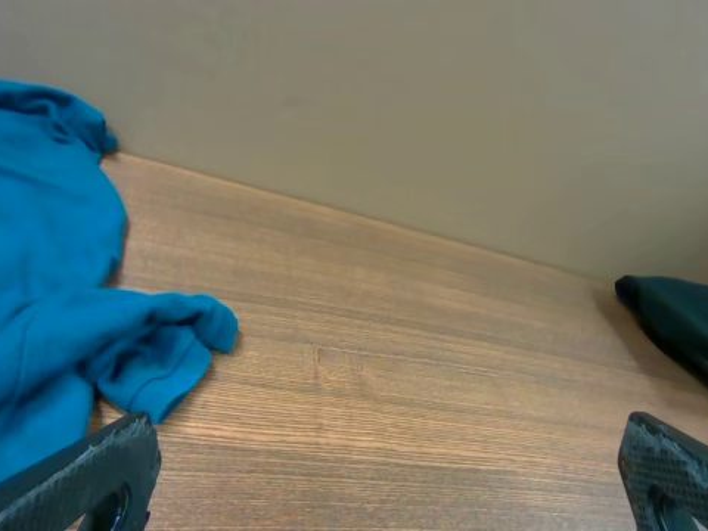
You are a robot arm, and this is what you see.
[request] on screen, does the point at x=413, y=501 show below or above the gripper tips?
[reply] below
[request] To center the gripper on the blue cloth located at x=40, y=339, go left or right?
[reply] left
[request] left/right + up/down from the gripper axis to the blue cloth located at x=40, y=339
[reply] 18.2 cm to the left / 7.0 cm down
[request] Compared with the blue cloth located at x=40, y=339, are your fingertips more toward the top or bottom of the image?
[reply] bottom
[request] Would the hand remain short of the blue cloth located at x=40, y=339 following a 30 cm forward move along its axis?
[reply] nope
